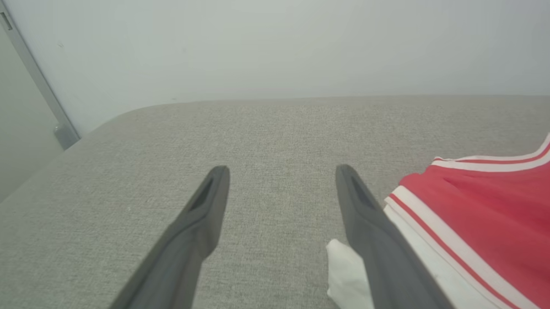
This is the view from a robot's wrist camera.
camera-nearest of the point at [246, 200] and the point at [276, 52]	point at [246, 200]
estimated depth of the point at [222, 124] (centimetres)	37
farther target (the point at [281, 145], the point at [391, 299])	point at [281, 145]
